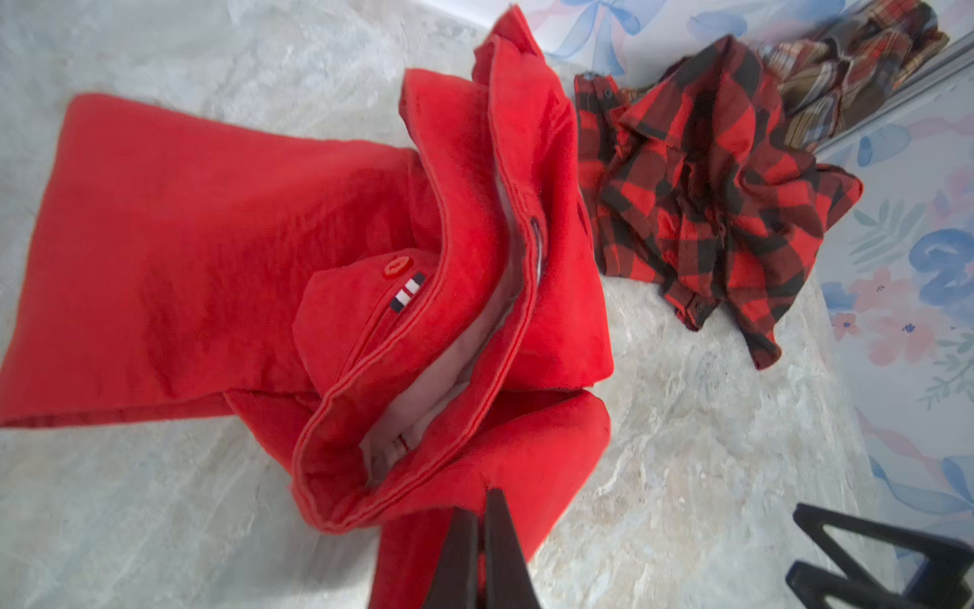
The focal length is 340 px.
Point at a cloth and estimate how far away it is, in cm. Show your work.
Location: (711, 206)
Opposite edges: (576, 96), (817, 251)
Apparent size = sqrt((817 - 576)**2 + (251 - 96)**2) = 287 px
True size ~ 31.4 cm
Depth = focal length * true size / apparent size = 340 * 31.4 / 287 = 37.2 cm
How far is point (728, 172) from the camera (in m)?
0.372
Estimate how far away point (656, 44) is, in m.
0.484
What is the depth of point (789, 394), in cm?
46.6
